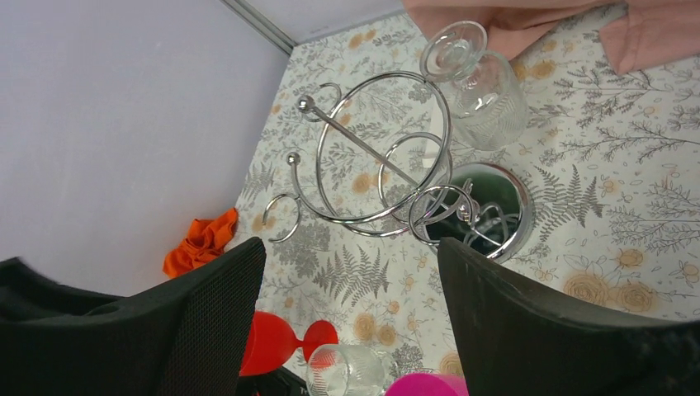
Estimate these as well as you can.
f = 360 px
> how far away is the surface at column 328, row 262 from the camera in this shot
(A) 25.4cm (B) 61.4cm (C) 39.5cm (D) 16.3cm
B
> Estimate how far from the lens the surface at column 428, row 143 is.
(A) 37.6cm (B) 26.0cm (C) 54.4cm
C
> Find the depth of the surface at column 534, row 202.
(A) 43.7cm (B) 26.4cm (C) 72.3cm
A
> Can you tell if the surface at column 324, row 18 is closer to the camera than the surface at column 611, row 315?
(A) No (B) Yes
A
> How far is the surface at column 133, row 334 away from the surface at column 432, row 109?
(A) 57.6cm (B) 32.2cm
A
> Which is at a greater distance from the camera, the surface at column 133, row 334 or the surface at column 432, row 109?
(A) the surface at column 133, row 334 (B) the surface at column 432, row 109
B
